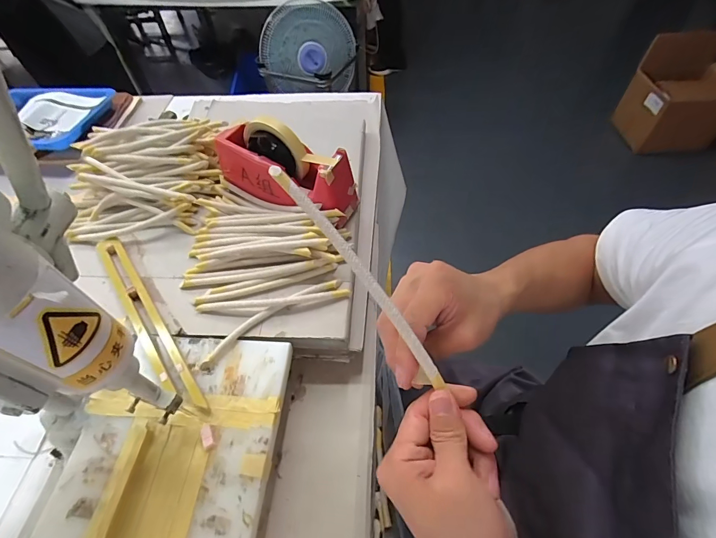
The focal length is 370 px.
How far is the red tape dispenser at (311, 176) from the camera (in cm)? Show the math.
Edges: (215, 137), (359, 200)
Actual size ≈ 22.0 cm
Apparent size = √((359 − 215)² + (200 − 137)²) = 157 px
Depth = focal length × actual size ÷ apparent size = 370 × 22.0 ÷ 157 = 51.8 cm
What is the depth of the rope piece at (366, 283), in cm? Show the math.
Edges: (277, 165), (443, 387)
Actual size ≈ 19.6 cm
Apparent size = √((443 − 277)² + (387 − 165)²) = 277 px
Depth = focal length × actual size ÷ apparent size = 370 × 19.6 ÷ 277 = 26.2 cm
